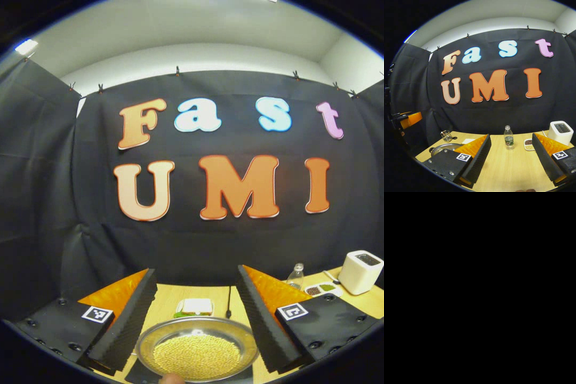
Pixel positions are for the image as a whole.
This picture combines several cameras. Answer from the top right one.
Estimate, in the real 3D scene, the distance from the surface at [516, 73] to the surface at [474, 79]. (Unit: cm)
39.0
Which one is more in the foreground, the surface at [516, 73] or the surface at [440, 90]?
surface at [516, 73]
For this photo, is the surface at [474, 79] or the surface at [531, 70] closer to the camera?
surface at [531, 70]
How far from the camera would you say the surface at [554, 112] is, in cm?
56.2
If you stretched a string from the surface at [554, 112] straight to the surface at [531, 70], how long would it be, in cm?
51.9
